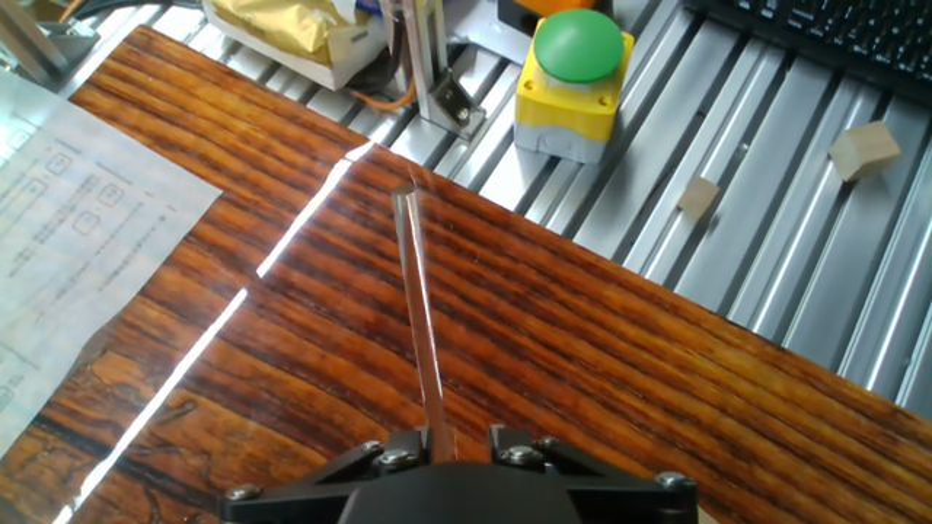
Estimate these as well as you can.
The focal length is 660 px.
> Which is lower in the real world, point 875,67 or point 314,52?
Of point 875,67 and point 314,52, point 875,67 is lower.
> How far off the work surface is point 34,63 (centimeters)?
Point 34,63 is 1.9 cm above the work surface.
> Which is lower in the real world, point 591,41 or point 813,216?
Of point 591,41 and point 813,216, point 813,216 is lower.
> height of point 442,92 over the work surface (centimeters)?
Relative to the work surface, the height of point 442,92 is 2.8 cm.
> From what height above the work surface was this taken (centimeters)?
The lens's height over the work surface is 43.2 cm.
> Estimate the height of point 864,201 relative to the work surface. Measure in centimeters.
Measured up from the work surface, point 864,201 is at 0.0 cm.
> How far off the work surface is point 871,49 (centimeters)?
Measured up from the work surface, point 871,49 is at 2.3 cm.
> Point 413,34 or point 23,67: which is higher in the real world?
The one that's higher is point 413,34.
